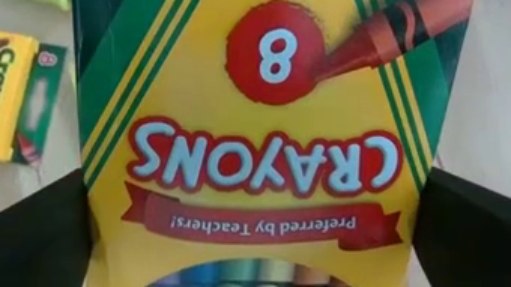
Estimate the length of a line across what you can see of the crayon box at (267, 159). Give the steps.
Physical size ≈ 6.5 cm
Endpoints: (81, 147), (429, 170)
Size in the image = √((429 − 81)² + (170 − 147)²) = 349 px
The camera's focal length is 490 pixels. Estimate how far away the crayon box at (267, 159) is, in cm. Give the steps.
Distance from the camera = focal length × physical size ÷ size in the image = 490 × 6.5 ÷ 349 = 9.1 cm
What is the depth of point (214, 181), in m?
0.092
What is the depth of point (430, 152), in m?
0.092
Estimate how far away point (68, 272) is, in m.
0.088
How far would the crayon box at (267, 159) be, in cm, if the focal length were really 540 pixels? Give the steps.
Distance from the camera = focal length × physical size ÷ size in the image = 540 × 6.5 ÷ 349 = 10.1 cm
